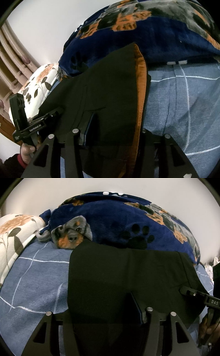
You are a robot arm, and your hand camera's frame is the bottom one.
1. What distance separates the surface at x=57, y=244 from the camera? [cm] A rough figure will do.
17 centimeters
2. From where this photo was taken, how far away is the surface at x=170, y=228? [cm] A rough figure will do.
18 centimeters
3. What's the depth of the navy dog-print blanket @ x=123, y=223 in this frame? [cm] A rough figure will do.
16 centimeters
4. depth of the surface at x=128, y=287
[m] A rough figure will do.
0.12 meters
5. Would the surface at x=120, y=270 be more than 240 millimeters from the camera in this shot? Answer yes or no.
No
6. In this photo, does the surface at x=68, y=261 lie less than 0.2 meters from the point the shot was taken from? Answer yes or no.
Yes
